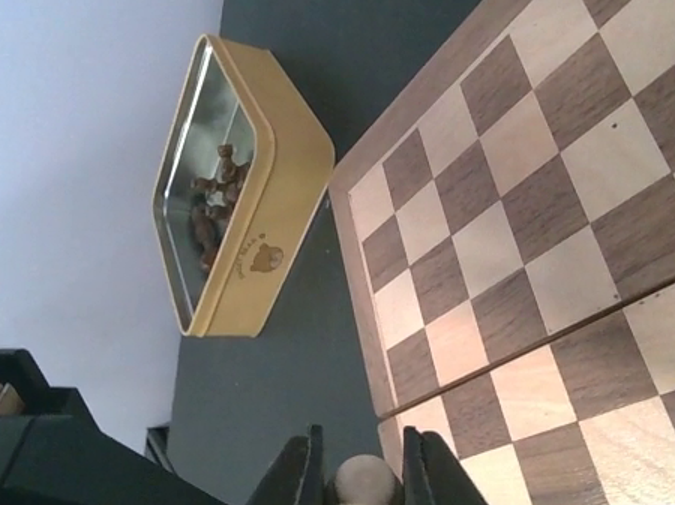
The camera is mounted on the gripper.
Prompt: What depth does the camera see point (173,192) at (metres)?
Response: In this image, the depth of point (173,192) is roughly 0.568 m.

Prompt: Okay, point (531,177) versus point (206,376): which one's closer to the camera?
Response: Of point (206,376) and point (531,177), the one nearer the lens is point (531,177).

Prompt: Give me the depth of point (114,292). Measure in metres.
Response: From the lens, point (114,292) is about 0.676 m away.

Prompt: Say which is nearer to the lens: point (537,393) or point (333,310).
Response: When point (537,393) and point (333,310) are compared by distance to the camera, the closer is point (537,393).

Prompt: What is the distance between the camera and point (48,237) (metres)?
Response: From the viewpoint of this photo, point (48,237) is 0.632 m away.

